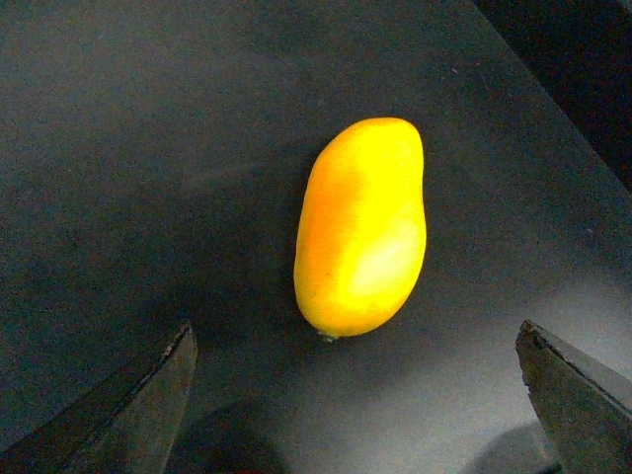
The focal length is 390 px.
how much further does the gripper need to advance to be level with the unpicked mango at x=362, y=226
I'd say 7.2 centimetres.

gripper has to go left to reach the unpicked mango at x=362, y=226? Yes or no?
No.

